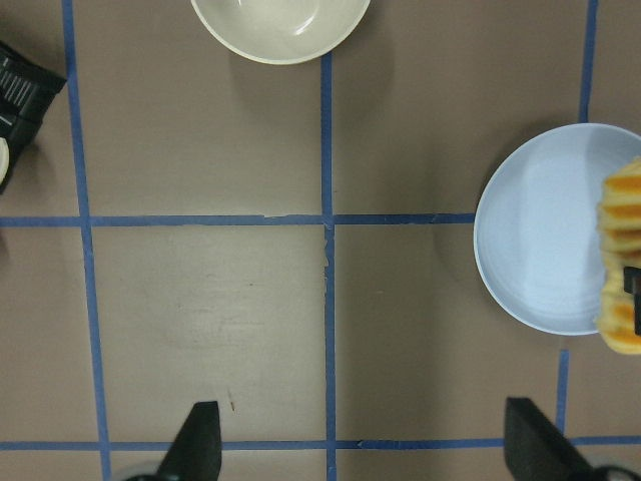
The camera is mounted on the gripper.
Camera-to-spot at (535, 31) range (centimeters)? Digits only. 43.3
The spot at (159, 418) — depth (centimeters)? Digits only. 49.1
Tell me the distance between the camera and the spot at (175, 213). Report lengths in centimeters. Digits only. 46.0
